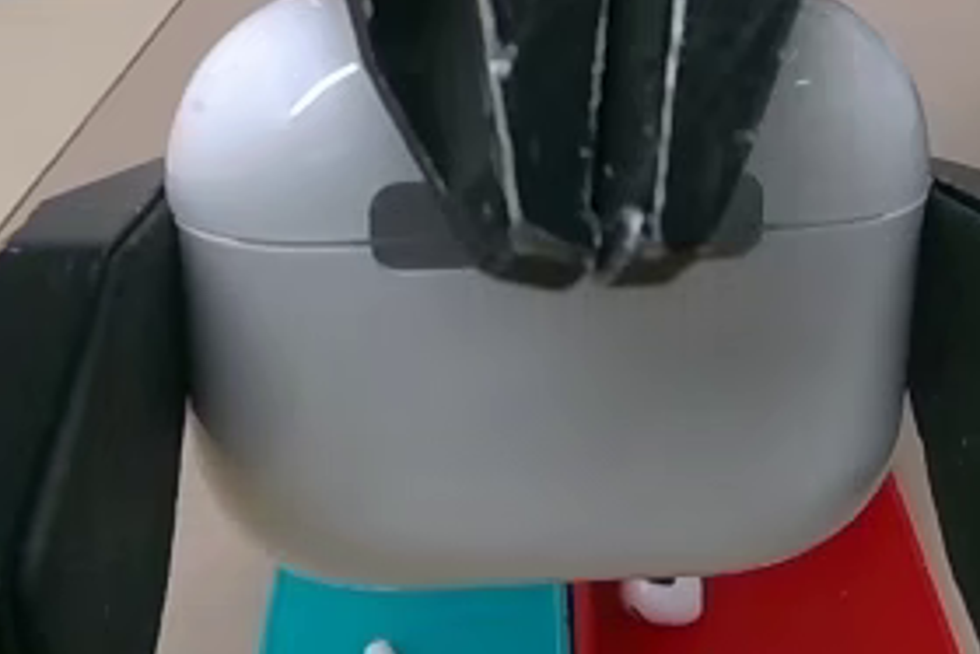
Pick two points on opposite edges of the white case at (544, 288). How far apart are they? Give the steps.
Actual size ≈ 4.8 cm
Edges: (188, 284), (913, 294)
Size in pixels = √((913 - 188)² + (294 - 284)²) = 725 px
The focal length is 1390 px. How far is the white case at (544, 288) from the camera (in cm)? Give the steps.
Depth = focal length · actual size / size in pixels = 1390 · 4.8 / 725 = 9.2 cm
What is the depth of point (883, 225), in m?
0.09
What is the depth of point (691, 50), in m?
0.07
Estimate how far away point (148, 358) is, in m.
0.09
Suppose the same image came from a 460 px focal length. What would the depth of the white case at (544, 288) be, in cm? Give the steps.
Depth = focal length · actual size / size in pixels = 460 · 4.8 / 725 = 3.0 cm
